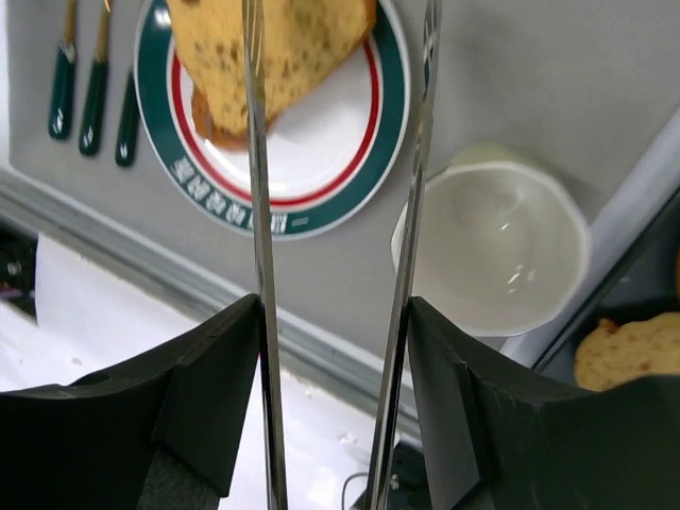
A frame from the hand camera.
<question>What's the camera's distance to the black rectangular tray near (639,291)?
A: 19 centimetres B: 27 centimetres C: 9 centimetres D: 13 centimetres</question>
<answer>B</answer>
<question>If the gripper were to line up with the black rectangular tray near (639,291), would it shift left or right?
A: left B: right</question>
<answer>B</answer>
